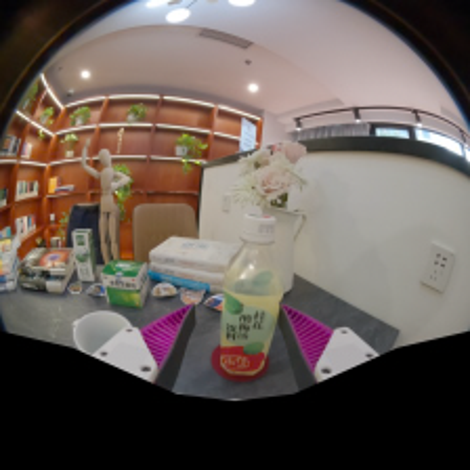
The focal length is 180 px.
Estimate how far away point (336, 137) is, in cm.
38.5
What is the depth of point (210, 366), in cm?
21.5
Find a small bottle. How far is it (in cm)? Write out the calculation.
Location: (252, 290)
Endpoints: (225, 293), (280, 298)
Size in pixels = √((280 − 225)² + (298 − 293)²) = 55 px
True size ≈ 4.7 cm
Distance = focal length × true size / size in pixels = 180 × 4.7 / 55 = 15.4 cm
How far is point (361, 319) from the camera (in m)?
0.31
